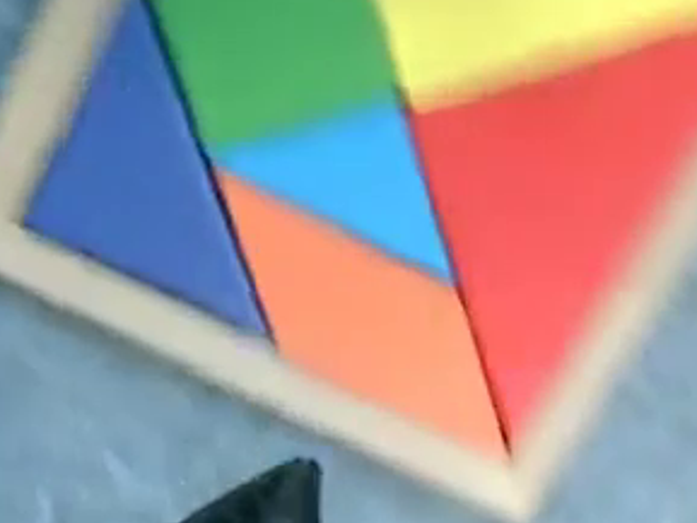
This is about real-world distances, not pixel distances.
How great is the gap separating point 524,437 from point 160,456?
0.07 meters

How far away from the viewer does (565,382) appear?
0.645 feet

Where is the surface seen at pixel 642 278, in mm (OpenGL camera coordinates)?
(53, -3, -193)

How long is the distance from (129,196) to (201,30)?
0.03 meters

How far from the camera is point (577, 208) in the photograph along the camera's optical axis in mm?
190

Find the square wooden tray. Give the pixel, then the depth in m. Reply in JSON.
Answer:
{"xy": [649, 292], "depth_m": 0.193}

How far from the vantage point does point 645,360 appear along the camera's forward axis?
0.672 ft

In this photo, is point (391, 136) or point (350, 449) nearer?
point (391, 136)

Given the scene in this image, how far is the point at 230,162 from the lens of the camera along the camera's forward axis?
19.1 centimetres

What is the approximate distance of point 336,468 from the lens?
0.692 feet

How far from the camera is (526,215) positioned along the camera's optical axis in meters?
0.19

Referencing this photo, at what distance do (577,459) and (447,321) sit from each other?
0.135ft

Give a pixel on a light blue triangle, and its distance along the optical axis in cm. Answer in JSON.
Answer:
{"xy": [336, 169], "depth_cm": 19.0}

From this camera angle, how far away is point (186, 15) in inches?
7.33

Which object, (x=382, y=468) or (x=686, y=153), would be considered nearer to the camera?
(x=686, y=153)

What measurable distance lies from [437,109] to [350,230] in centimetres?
2.6

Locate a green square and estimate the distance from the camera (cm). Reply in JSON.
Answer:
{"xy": [264, 27], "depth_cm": 18.6}

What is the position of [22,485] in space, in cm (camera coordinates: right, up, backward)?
(-6.3, -4.4, -21.3)

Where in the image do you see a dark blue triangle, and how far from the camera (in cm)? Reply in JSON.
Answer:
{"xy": [136, 169], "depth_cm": 19.2}

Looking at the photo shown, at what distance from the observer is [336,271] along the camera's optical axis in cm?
19.4

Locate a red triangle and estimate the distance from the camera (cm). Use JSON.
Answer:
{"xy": [565, 196], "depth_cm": 19.0}
